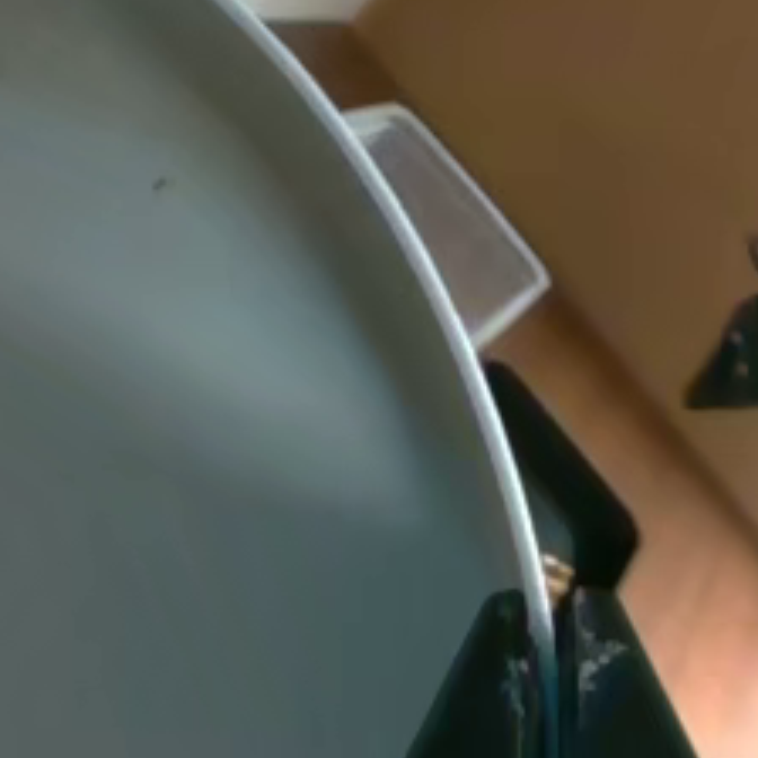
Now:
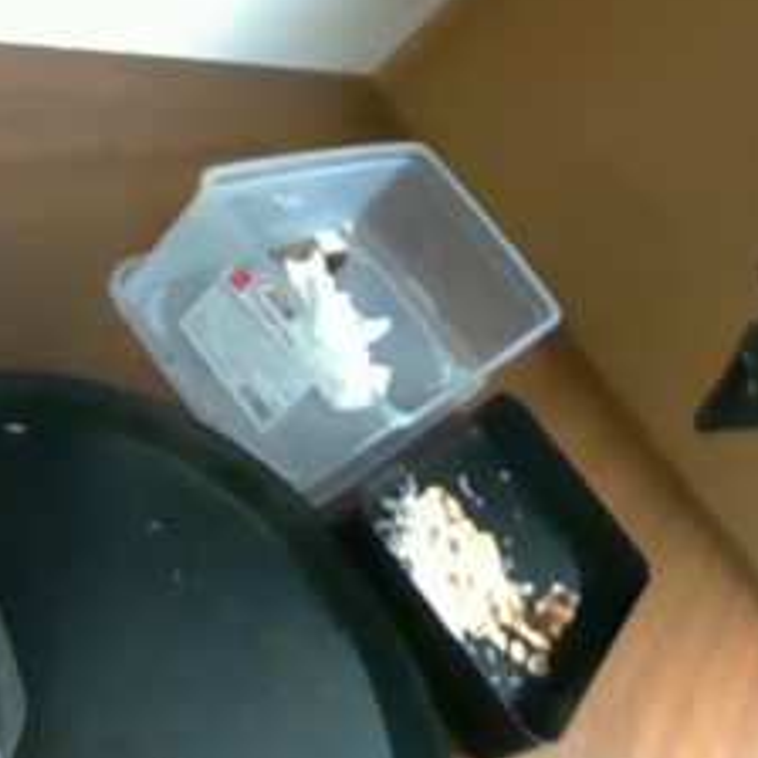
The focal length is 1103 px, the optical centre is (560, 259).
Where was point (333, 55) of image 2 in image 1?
[309, 4]
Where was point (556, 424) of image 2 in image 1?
[547, 387]
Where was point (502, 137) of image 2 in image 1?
[484, 83]
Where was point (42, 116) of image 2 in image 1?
hidden
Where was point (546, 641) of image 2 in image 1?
hidden
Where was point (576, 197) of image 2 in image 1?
[562, 146]
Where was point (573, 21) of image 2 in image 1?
out of view
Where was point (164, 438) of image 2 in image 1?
hidden
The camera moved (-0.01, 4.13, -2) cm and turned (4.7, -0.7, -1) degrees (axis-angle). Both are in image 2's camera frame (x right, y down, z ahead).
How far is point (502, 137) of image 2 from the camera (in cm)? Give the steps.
In image 1: (484, 83)
Lens distortion: small
With the camera's turn undone = (484, 83) rotated by (-4.7, 0.7, 1) degrees = (500, 174)
Shift in y = 174 - 137 = 37 px
Pixels from centre = 174 - 259 = -85 px
Depth = (focal length · move down - pixels from centre · move ahead) / shift = (1103 · 4.13 - (-85) · (-2)) / 37 = (4555.39 - 170) / 37 = 4385.39 / 37 = 118.5 cm
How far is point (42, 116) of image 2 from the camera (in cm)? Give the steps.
In image 1: hidden, so can't triangulate
Depth ≈ 72.1 cm
